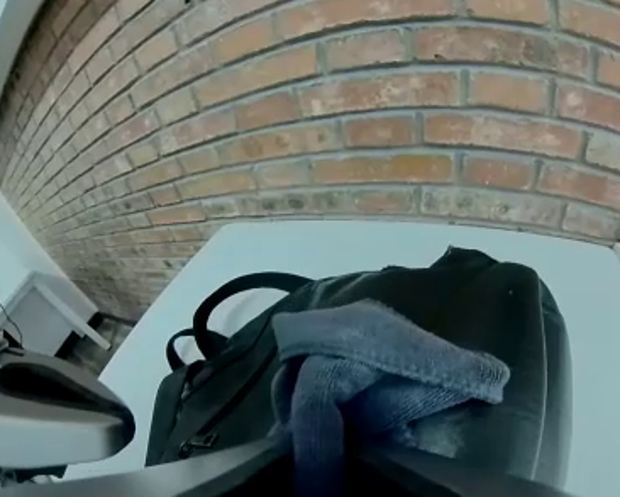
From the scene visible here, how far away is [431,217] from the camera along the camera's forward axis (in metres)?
0.43

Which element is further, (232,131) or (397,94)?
(232,131)

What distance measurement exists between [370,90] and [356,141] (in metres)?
0.08

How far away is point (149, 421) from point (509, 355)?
0.37 meters

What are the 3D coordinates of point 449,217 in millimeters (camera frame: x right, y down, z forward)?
(239, -60, 417)

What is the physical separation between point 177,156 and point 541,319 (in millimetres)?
661

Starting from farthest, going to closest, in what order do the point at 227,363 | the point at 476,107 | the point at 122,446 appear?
the point at 476,107 > the point at 227,363 > the point at 122,446

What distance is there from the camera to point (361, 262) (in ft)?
1.29

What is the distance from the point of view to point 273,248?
477 mm

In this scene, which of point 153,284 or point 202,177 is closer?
point 202,177

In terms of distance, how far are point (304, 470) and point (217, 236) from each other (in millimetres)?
558

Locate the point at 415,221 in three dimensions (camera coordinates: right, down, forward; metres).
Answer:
(0.189, -0.053, 0.447)

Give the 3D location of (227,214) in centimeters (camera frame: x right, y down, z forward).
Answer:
(-19.4, -8.4, 60.6)

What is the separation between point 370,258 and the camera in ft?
1.29

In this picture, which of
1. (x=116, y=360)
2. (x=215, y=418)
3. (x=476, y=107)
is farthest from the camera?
(x=116, y=360)

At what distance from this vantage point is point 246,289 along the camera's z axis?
0.36m

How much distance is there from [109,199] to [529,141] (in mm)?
1058

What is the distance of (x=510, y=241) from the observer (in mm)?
358

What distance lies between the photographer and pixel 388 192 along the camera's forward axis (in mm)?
438

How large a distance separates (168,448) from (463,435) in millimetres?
218

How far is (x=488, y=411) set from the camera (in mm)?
87

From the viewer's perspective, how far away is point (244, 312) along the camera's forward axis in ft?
1.16
